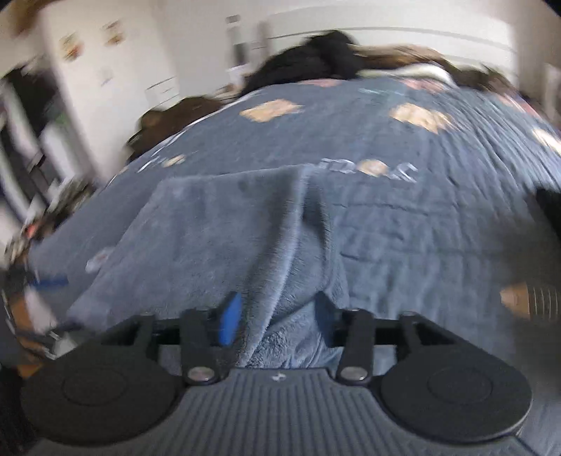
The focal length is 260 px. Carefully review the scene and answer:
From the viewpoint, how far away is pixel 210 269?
0.276m

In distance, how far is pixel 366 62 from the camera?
110.1 centimetres

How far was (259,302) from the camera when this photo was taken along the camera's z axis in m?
0.223

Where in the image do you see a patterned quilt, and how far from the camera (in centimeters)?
(421,218), 35.0 centimeters

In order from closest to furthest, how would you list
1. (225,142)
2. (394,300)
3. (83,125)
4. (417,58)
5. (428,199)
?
1. (394,300)
2. (428,199)
3. (225,142)
4. (417,58)
5. (83,125)

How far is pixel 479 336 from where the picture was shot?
0.651ft

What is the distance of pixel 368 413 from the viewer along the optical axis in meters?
0.044

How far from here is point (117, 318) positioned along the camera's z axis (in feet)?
0.812

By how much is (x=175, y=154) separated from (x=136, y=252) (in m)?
0.493

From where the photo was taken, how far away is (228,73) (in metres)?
1.886

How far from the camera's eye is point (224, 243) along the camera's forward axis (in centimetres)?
30.1

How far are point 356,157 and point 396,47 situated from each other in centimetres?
110.1

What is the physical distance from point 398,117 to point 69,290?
0.946m

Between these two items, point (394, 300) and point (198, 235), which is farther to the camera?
point (198, 235)

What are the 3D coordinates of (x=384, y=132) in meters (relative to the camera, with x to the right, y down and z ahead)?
(0.272, -0.266, 0.597)

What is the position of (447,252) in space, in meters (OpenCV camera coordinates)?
(0.224, 0.021, 0.293)

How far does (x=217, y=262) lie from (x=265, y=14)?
200.9cm

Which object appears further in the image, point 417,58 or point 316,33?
point 316,33
